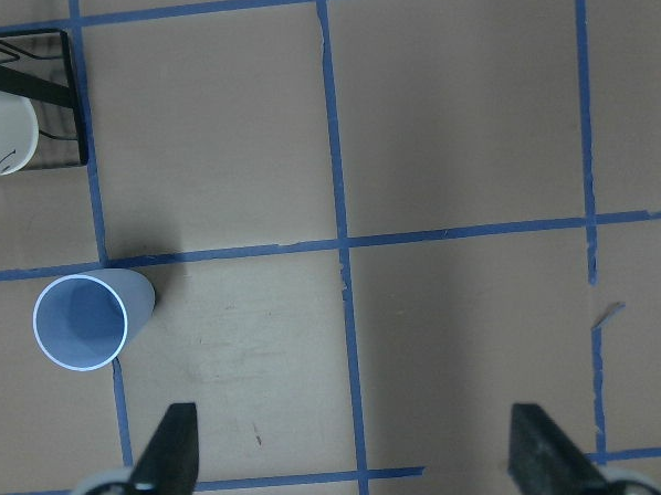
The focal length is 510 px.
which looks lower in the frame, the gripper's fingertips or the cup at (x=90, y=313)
the gripper's fingertips
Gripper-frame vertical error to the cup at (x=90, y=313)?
down by 5.7 cm
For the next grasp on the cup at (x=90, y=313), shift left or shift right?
left
